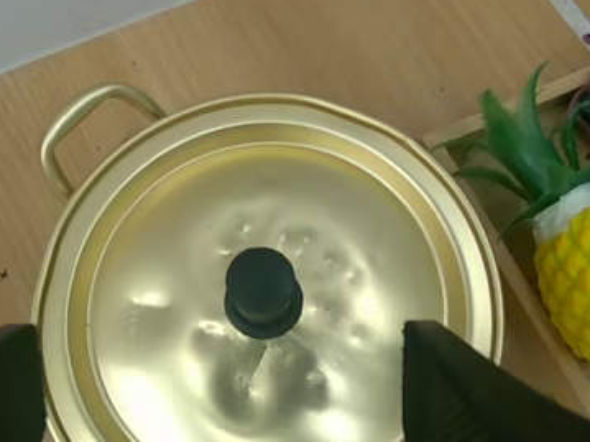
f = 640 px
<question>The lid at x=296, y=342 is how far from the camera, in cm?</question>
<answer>22.4 cm.</answer>
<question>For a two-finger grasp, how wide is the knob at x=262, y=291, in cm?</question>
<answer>2.5 cm.</answer>
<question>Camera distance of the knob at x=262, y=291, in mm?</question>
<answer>208 mm.</answer>
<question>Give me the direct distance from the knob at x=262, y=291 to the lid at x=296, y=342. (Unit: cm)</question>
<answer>2.9 cm.</answer>
